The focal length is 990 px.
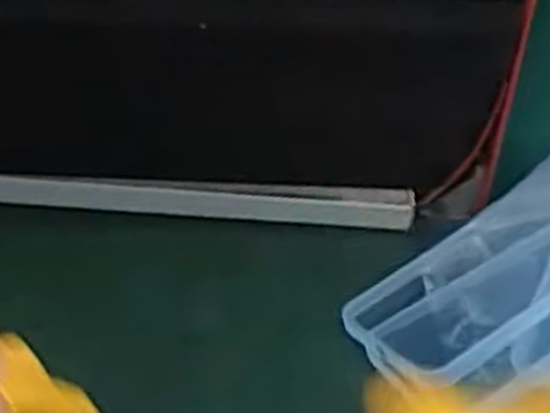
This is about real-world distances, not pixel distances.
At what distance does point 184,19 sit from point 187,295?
15.8cm

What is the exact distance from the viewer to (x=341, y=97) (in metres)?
0.554

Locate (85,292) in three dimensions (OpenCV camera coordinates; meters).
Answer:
(-0.107, 0.049, 0.559)

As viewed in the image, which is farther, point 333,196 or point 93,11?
point 333,196

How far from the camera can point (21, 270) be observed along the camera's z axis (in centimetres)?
57.5

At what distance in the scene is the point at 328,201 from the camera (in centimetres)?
61.0

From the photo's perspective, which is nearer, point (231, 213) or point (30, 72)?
point (30, 72)

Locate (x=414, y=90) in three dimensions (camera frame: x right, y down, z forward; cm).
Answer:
(7.6, -6.4, 55.0)

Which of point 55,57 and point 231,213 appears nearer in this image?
point 55,57

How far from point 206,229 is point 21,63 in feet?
0.515

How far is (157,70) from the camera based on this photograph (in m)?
0.524

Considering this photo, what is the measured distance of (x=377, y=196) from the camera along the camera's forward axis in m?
0.622

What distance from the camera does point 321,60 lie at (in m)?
0.523

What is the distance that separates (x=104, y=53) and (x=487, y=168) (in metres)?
0.246

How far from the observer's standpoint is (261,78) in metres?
0.534

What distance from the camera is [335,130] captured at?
0.578m

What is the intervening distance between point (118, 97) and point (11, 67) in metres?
0.061

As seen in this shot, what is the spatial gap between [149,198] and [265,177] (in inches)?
2.85

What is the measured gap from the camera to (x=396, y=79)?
54.1 centimetres

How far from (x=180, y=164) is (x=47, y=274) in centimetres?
10.3

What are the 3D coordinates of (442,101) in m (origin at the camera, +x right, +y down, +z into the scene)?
(0.093, -0.059, 0.559)
